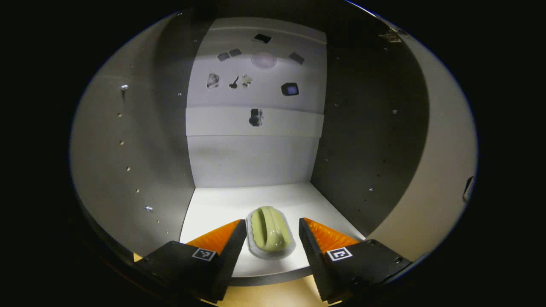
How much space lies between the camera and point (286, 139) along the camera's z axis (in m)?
0.351

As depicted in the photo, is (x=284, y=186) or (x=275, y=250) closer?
(x=275, y=250)

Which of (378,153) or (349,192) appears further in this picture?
(349,192)

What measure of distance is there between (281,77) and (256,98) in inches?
3.50

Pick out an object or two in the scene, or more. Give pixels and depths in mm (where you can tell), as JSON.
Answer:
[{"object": "white cabinet shelf", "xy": [222, 204], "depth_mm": 294}, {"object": "scrub brush", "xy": [270, 232]}]

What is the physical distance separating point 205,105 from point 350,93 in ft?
1.078

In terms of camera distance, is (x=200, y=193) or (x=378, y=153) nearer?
(x=378, y=153)

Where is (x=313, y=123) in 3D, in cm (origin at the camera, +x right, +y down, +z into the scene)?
(11.2, -10.3, 34.7)

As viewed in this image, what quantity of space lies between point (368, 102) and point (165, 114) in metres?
0.363

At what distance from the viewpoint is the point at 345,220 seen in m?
0.253

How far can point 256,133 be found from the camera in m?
0.325

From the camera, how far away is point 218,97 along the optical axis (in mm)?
266

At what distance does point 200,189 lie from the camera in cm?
33.8

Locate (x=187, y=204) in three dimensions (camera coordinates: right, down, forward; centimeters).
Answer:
(-19.5, 12.6, 25.2)

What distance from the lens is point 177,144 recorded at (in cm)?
23.0

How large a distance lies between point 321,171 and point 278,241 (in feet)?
0.857

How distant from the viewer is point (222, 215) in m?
0.261

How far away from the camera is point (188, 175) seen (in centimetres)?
29.2
